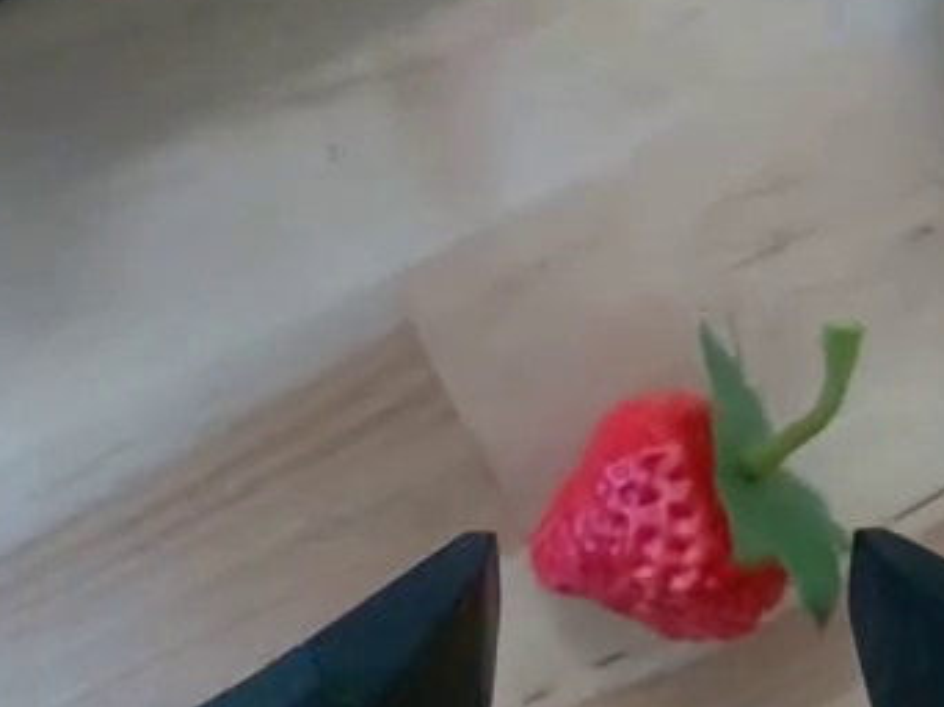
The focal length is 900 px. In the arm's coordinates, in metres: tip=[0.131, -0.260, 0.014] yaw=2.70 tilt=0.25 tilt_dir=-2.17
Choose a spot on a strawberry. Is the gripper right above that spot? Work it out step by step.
Strawberry: pixel (680, 531)
Where the gripper would land: (676, 562)
Offset right in the picture ≈ 0.000 m
Offset up in the picture ≈ 0.004 m
Picture right, in the arm's axes = (cos(yaw), sin(yaw)) = (cos(2.70), sin(2.70)) = (-0.904, 0.427)
Picture up, in the arm's axes = (-sin(yaw), cos(yaw)) = (-0.427, -0.904)
Move = offset right × picture right + offset up × picture up = 0.000 × (-0.904, 0.427) + 0.004 × (-0.427, -0.904) = (-0.002, -0.004) m
New position = tip + move = (0.131, -0.260) + (-0.002, -0.004) = (0.129, -0.264) m
Length of the move = √((-0.002)² + (-0.004)²) = 0.004 m
Lined up (within 0.02 m)? 0.004 < 0.02, so yes
